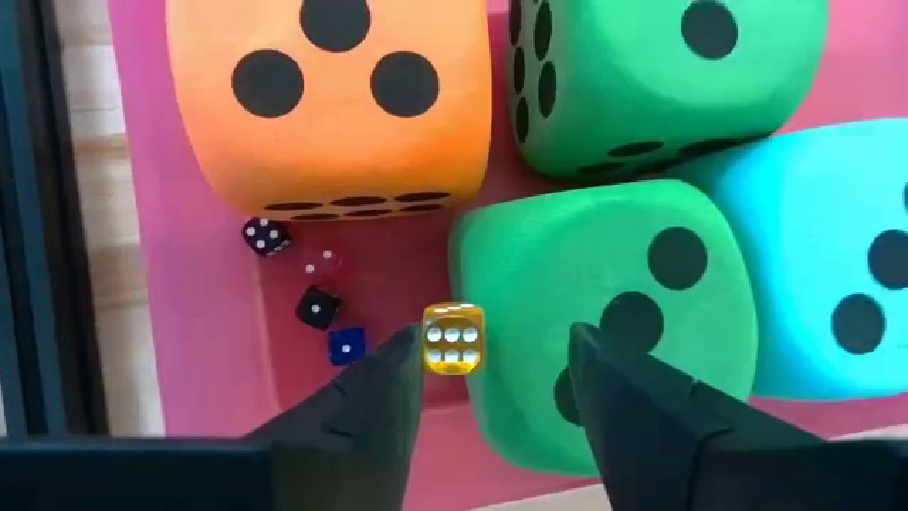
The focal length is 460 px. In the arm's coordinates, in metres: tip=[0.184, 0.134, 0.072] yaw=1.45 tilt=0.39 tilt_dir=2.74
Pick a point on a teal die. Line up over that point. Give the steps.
Teal die: pixel (832, 270)
Where the gripper would land: (494, 335)
Error right in the picture ≈ 0.095 m
Error up in the picture ≈ 0.017 m
Picture right, in the arm's axes = (cos(yaw), sin(yaw)) = (cos(1.45), sin(1.45)) = (0.121, 0.993)
Picture up, in the arm's axes = (-sin(yaw), cos(yaw)) = (-0.993, 0.121)
Move = error right × picture right + error up × picture up = 0.095 × (0.121, 0.993) + 0.017 × (-0.993, 0.121) = (-0.005, 0.096) m
New position = tip + move = (0.184, 0.134) + (-0.005, 0.096) = (0.179, 0.230) m
Distance to move = √((-0.005)² + 0.096²) = 0.096 m
Lined up already (within 0.02 m)? 0.096 ≥ 0.02, so no
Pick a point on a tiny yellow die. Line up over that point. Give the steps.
Tiny yellow die: pixel (453, 341)
Where the gripper would land: (494, 335)
Error right in the picture ≈ -0.011 m
Error up in the picture ≈ -0.001 m
Picture right, in the arm's axes = (cos(yaw), sin(yaw)) = (cos(1.45), sin(1.45)) = (0.121, 0.993)
Picture up, in the arm's axes = (-sin(yaw), cos(yaw)) = (-0.993, 0.121)
Move = error right × picture right + error up × picture up = -0.011 × (0.121, 0.993) + (-0.001) × (-0.993, 0.121) = (0.000, -0.011) m
New position = tip + move = (0.184, 0.134) + (0.000, -0.011) = (0.184, 0.123) m
Distance to move = √(0.000² + (-0.011)²) = 0.011 m
Lined up already (within 0.02 m)? 0.011 < 0.02, so yes
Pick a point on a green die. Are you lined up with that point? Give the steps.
Green die: pixel (610, 307)
Where the gripper would land: (494, 335)
Error right in the picture ≈ 0.030 m
Error up in the picture ≈ 0.007 m
Picture right, in the arm's axes = (cos(yaw), sin(yaw)) = (cos(1.45), sin(1.45)) = (0.121, 0.993)
Picture up, in the arm's axes = (-sin(yaw), cos(yaw)) = (-0.993, 0.121)
Move = error right × picture right + error up × picture up = 0.030 × (0.121, 0.993) + 0.007 × (-0.993, 0.121) = (-0.003, 0.031) m
New position = tip + move = (0.184, 0.134) + (-0.003, 0.031) = (0.181, 0.165) m
Distance to move = √((-0.003)² + 0.031²) = 0.031 m
Lined up (within 0.02 m)? 0.031 ≥ 0.02, so no
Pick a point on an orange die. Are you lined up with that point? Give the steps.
Orange die: pixel (334, 98)
Where the gripper would land: (494, 335)
Error right in the picture ≈ -0.040 m
Error up in the picture ≈ 0.058 m
Picture right, in the arm's axes = (cos(yaw), sin(yaw)) = (cos(1.45), sin(1.45)) = (0.121, 0.993)
Picture up, in the arm's axes = (-sin(yaw), cos(yaw)) = (-0.993, 0.121)
Move = error right × picture right + error up × picture up = -0.040 × (0.121, 0.993) + 0.058 × (-0.993, 0.121) = (-0.062, -0.033) m
New position = tip + move = (0.184, 0.134) + (-0.062, -0.033) = (0.122, 0.101) m
Distance to move = √((-0.062)² + (-0.033)²) = 0.070 m
Lined up (within 0.02 m)? 0.070 ≥ 0.02, so no
